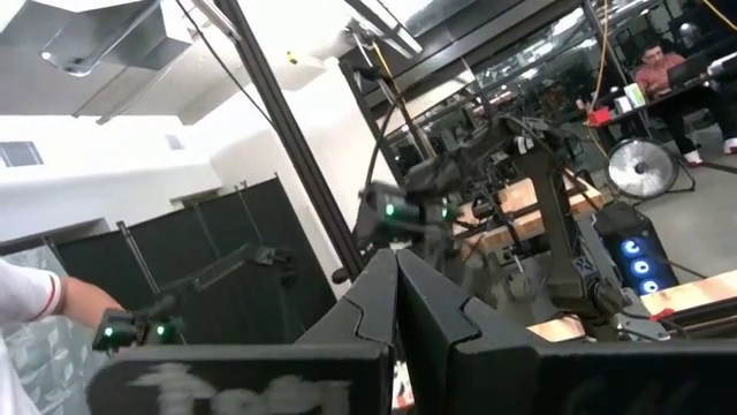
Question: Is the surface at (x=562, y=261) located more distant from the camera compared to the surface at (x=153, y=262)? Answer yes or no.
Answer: No.

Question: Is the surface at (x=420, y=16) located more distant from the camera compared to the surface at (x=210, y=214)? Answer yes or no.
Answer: Yes.

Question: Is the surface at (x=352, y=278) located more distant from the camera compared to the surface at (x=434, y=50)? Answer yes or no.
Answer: No.

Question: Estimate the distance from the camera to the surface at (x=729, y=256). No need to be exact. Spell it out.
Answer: Two hundred twenty-three centimetres.

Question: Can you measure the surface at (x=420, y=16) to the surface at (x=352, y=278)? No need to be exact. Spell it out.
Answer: Four hundred eighty centimetres.

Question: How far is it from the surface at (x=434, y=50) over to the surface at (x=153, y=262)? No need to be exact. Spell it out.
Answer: Four hundred centimetres.

